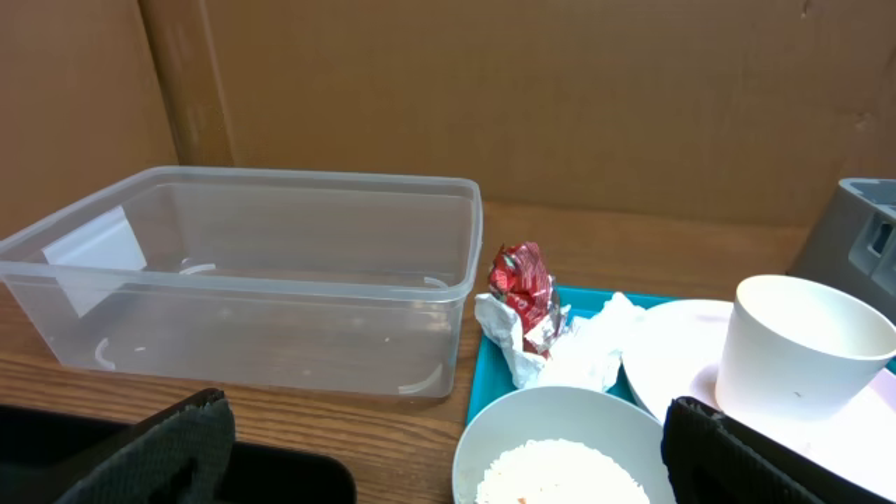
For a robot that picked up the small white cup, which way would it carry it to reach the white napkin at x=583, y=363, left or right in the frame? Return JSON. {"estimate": "left"}
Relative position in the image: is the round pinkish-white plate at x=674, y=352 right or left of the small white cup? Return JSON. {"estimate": "left"}
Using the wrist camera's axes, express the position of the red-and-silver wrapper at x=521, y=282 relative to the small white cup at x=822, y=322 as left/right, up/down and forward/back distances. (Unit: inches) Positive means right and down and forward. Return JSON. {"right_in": -6.8, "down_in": -0.8, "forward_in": 3.1}
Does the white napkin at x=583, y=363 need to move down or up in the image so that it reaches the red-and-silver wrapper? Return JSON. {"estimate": "up"}
